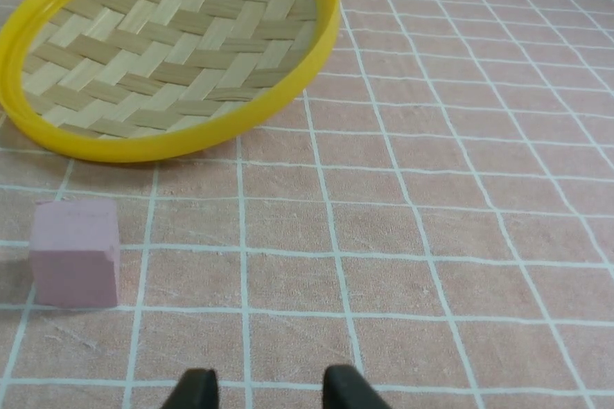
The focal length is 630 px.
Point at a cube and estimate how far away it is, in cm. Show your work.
Location: (73, 252)
Endpoints: (74, 201), (74, 307)
Span in pixels = 307 - 201 = 106 px
Real span ≈ 4.7 cm
Depth = focal length · real span / span in pixels = 630 · 4.7 / 106 = 27.9 cm
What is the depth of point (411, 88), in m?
0.437
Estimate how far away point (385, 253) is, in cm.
31.2
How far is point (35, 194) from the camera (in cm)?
33.1
